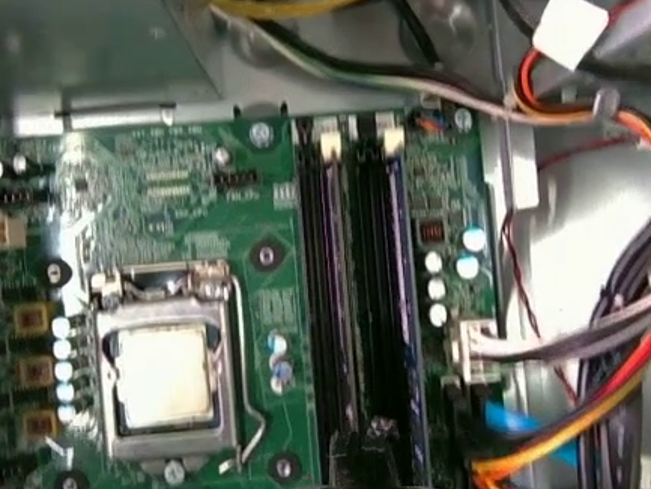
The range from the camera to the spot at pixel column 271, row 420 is 21.4cm.
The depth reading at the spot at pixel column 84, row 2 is 12.3cm.
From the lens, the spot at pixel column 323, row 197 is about 20.8cm away.
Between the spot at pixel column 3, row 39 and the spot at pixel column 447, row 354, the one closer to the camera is the spot at pixel column 3, row 39.
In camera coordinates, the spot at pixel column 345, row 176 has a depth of 20.7cm.
